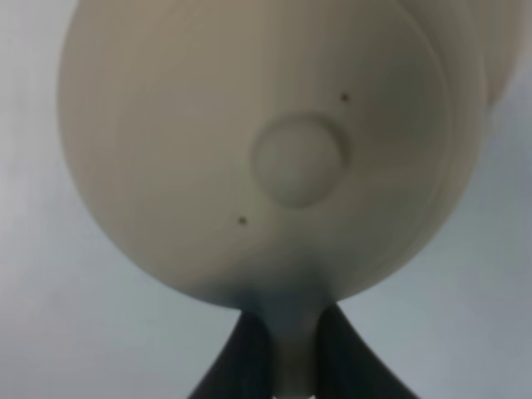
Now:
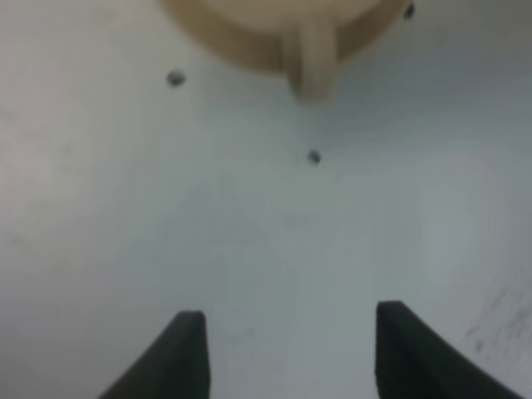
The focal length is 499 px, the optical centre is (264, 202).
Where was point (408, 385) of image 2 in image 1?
on the gripper
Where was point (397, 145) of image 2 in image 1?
[471, 230]
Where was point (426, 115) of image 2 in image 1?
[499, 207]
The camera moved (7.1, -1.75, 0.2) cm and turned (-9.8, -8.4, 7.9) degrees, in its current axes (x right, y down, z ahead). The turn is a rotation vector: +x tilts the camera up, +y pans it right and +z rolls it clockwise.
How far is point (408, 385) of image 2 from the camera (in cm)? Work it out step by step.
In image 1: it moves with the camera, so can't triangulate
Depth by eye ≈ 8.1 cm
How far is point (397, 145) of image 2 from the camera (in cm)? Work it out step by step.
In image 1: (471, 230)
Lens distortion: small
Without the rotation = (471, 230) rotated by (9.8, 8.4, -7.9) degrees = (562, 107)
Disparity in x = 562 - 397 = 165 px
Pixels from centre = 562 - 264 = 298 px
Depth = (focal length * move right - pixels from centre * move ahead) / disparity = (499 * 7.1 - 298 * 0.2) / 165 = (3542.9 - 59.6) / 165 = 3483.3 / 165 = 21.1 cm
